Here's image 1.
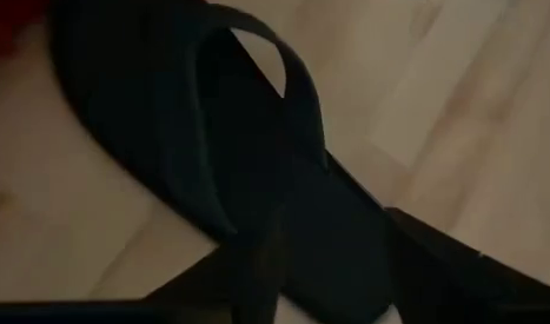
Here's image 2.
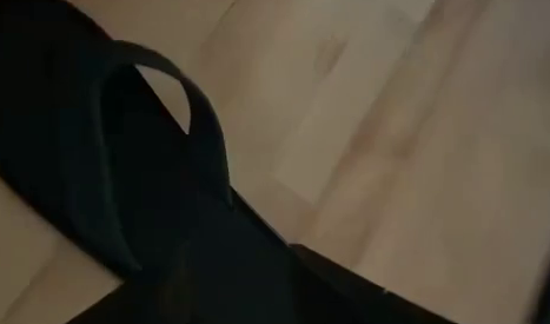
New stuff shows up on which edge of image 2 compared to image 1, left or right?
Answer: right
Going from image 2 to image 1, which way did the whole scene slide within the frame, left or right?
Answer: right
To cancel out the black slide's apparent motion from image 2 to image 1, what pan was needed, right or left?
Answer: right
